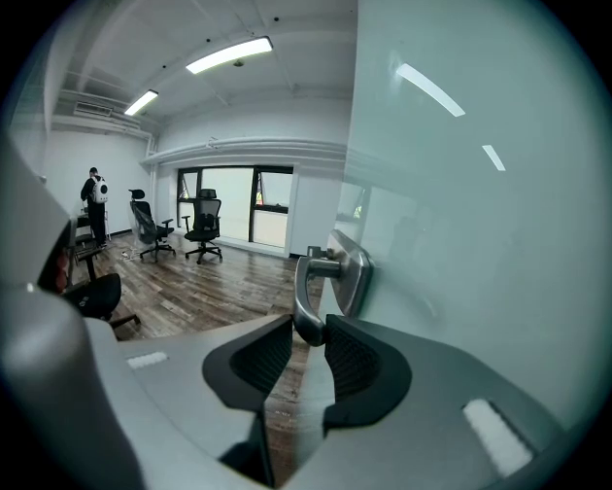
Would the surface at (242, 145) be farther from the viewpoint than the surface at (200, 163)? (yes/no)
No.

depth of the surface at (243, 122)
A rough figure will do.
Somewhere near 2.1 m.

Camera-to-surface at (271, 126) range? A rough figure will do.
It's roughly 2.1 m from the lens.

Quick check: how far is the surface at (243, 122) from the surface at (242, 145)? A rough figure will do.
I'd say 0.6 m.

depth from camera for the surface at (293, 181)
A rough figure will do.
Maybe 2.4 m.

Measure the straight-line distance from the surface at (293, 181) to the surface at (239, 147). A rough figure will do.
They're about 1.1 m apart.

How far back from the lens is the surface at (239, 147)? A rough figure will do.
It's about 2.1 m away.

Between the surface at (200, 163) and the surface at (271, 126), what's the distance? A rough figure will do.
It's about 1.7 m.

